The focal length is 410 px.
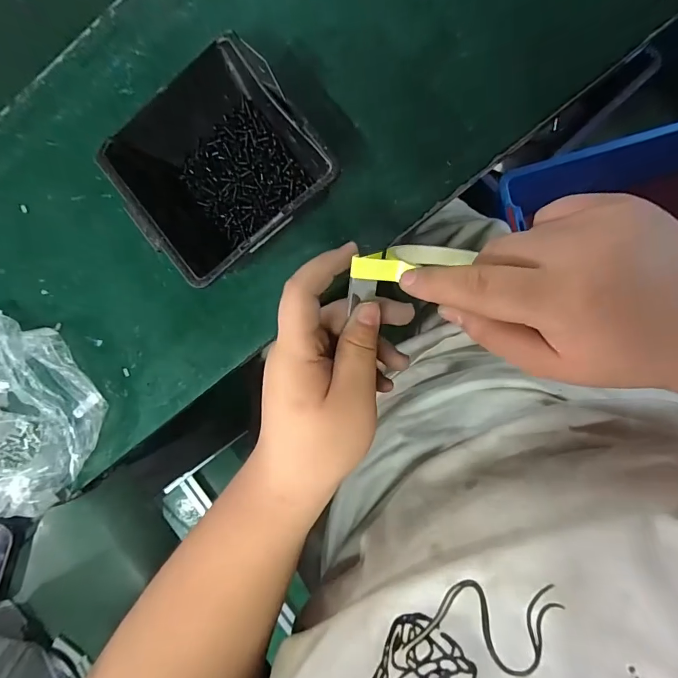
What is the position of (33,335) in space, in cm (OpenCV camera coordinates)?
(-24.3, -0.3, 32.3)

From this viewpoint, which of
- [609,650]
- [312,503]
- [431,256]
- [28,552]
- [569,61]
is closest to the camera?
[609,650]

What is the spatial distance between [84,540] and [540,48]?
0.52 metres

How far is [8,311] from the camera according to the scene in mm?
328

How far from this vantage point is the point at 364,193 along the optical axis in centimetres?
30.1

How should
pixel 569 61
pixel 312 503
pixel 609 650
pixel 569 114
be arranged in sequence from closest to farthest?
pixel 609 650 → pixel 312 503 → pixel 569 61 → pixel 569 114

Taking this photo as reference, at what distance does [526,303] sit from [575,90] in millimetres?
216

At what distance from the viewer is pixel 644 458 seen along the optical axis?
0.22 m

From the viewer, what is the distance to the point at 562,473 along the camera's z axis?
0.23 m

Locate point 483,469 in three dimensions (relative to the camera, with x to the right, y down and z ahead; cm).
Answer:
(9.1, 8.2, 25.6)

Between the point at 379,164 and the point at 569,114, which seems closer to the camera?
the point at 379,164

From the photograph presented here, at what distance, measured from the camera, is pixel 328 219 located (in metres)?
0.30

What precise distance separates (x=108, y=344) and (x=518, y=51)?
1.256ft

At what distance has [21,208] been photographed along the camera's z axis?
0.33 meters

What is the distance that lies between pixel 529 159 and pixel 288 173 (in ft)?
3.04

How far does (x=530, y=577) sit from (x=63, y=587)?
0.36 metres

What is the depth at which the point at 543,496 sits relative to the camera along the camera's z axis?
0.22 m

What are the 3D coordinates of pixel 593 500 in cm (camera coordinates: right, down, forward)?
(12.7, 8.1, 20.5)

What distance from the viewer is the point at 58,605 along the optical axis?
1.093 feet

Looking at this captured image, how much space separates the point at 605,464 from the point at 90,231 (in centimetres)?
39.7

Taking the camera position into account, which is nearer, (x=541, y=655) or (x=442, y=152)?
(x=541, y=655)

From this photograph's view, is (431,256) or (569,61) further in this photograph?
(569,61)

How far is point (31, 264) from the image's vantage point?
33.7 centimetres
